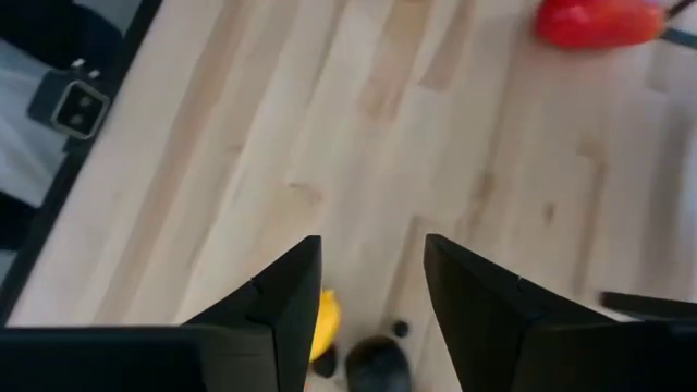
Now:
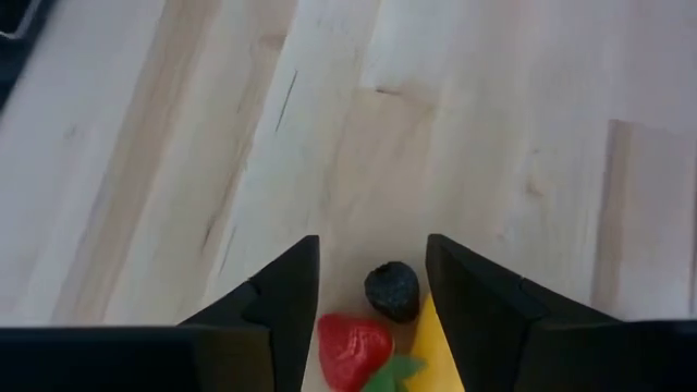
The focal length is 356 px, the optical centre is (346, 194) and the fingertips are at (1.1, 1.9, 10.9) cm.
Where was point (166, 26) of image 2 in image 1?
[174, 134]
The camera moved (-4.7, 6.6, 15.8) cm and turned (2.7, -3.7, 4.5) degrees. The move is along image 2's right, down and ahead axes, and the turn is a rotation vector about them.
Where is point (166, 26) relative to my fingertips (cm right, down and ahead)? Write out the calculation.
In image 1: (174, 134)
Lens distortion: small
Without the rotation = (174, 134) rotated by (-2.7, 3.7, -4.5) degrees = (199, 165)
Disparity in y = 165 − 26 = 139 px
Pixels from centre = 165 − 194 = -29 px
Depth = (focal length × move down − pixels from centre × move ahead) ÷ disparity = (356 × 6.6 − (-29) × 15.8) ÷ 139 = (2349.6 − (-458.2)) ÷ 139 = 2807.8 ÷ 139 = 20.2 cm
Right of the camera ≈ -10.4 cm
Down from the camera ≈ -9.7 cm
Offset = (right, down, depth) − fingertips = (-10.4, -9.7, 20.2) − (1.1, 1.9, 10.9) = (-11.5, -11.6, 9.3) cm
Between the fingers? no
